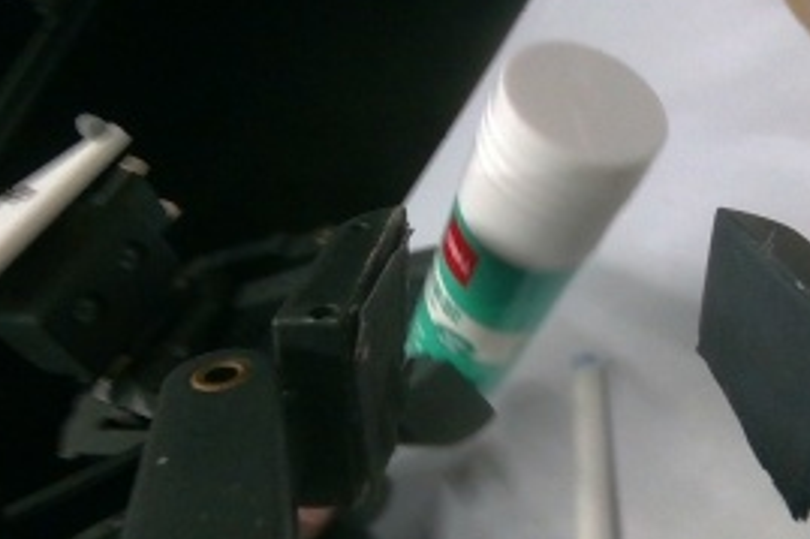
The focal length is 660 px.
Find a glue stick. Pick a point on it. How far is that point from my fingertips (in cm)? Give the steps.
Where the fingertips would meet: at (544, 263), depth ≈ 11.2 cm
Glue stick: at (570, 137), depth ≈ 8.7 cm
Forward = object depth - fingertip depth = 8.7 - 11.2 = -2.5 cm
Right of the fingertips ≈ 0.1 cm
Down from the fingertips ≈ -1.8 cm
Distance = sqrt(forward^2 + right^2 + down^2) = sqrt((-2.5)^2 + 0.1^2 + (-1.8)^2) = 3.1 cm
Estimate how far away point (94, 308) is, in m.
0.170
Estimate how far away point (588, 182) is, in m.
0.088
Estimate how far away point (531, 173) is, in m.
0.089
